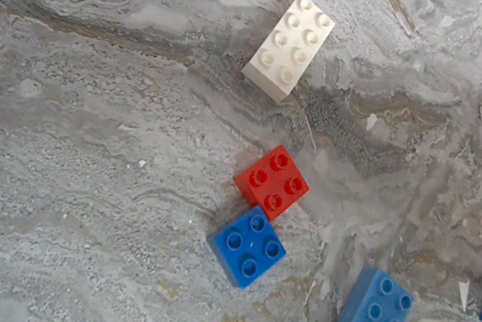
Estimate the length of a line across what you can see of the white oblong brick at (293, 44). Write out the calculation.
Real size ≈ 6.6 cm
Opposite edges: (260, 90), (320, 9)
Apparent size = √((320 − 260)² + (90 − 9)²) = 101 px
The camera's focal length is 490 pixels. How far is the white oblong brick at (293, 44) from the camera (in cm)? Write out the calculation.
Depth = focal length × real size / apparent size = 490 × 6.6 / 101 = 32.0 cm
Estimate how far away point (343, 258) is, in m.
0.316
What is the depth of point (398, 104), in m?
0.364
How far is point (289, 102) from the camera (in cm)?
32.7
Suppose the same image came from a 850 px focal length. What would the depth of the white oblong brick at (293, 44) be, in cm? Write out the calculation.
Depth = focal length × real size / apparent size = 850 × 6.6 / 101 = 55.5 cm
